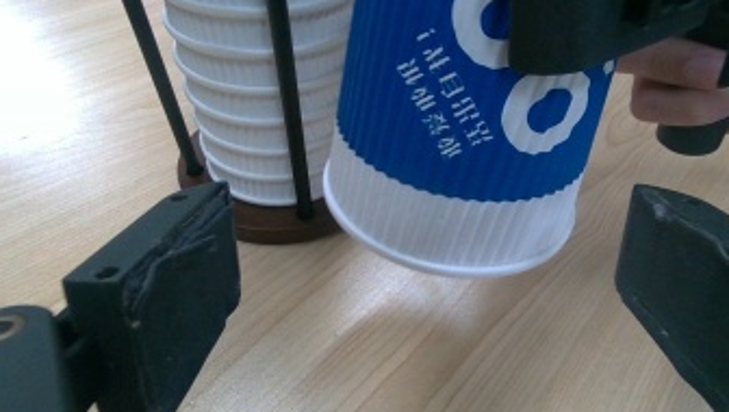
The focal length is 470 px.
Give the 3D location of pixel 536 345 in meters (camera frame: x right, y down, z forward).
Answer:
(0.070, 0.056, 0.184)

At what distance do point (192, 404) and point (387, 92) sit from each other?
13.2cm

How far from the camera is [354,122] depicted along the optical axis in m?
0.117

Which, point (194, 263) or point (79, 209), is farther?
point (79, 209)

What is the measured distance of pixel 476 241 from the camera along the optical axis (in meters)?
0.115

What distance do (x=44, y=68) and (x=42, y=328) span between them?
0.334 metres

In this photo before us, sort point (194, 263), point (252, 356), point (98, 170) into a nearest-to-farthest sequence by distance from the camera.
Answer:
point (194, 263) < point (252, 356) < point (98, 170)

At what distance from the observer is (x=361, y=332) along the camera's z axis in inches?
7.44

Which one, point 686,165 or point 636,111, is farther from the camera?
point 686,165

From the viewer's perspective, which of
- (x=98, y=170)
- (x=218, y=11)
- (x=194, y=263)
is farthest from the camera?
(x=98, y=170)

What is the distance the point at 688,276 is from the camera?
7.6 cm

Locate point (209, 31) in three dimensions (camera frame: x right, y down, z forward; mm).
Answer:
(-53, -61, 168)

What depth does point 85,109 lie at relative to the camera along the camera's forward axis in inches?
11.70

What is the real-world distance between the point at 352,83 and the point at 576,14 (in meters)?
0.055

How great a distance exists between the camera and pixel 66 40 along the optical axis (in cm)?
36.0

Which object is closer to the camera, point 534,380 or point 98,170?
point 534,380

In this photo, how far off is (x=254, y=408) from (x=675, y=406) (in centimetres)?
15.6

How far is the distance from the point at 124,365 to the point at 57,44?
14.42 inches

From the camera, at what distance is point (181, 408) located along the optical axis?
6.62 inches

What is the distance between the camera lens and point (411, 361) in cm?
18.0

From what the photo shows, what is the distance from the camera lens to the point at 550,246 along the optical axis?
0.400 feet

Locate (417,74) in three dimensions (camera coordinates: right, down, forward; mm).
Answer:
(11, -28, 100)
